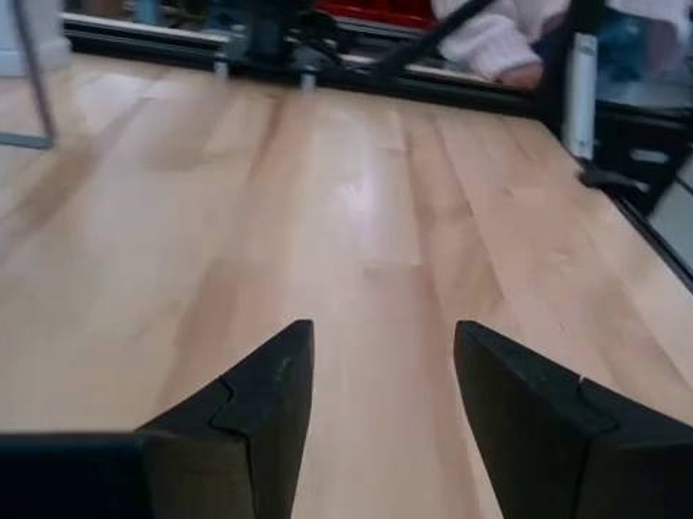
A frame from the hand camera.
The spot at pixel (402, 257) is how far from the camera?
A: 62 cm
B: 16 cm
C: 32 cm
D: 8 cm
C: 32 cm
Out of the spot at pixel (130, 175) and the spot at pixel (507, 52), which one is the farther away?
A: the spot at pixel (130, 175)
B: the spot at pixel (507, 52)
B: the spot at pixel (507, 52)
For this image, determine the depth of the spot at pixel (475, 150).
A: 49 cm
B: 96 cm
A: 49 cm
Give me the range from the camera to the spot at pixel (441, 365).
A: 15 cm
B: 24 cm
B: 24 cm
